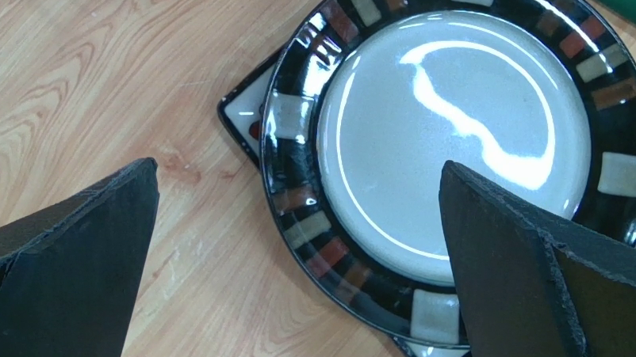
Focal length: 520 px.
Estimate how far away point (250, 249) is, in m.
0.322
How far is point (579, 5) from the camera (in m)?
0.297
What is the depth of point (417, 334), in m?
0.277
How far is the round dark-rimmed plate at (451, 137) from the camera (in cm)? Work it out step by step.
Actual size ~ 22.2 cm
Opposite edges: (283, 237), (618, 39)
Size in pixels = sqrt((618 - 283)**2 + (237 - 39)**2) = 389 px
Distance = focal length * actual size / size in pixels = 520 * 22.2 / 389 = 29.7 cm
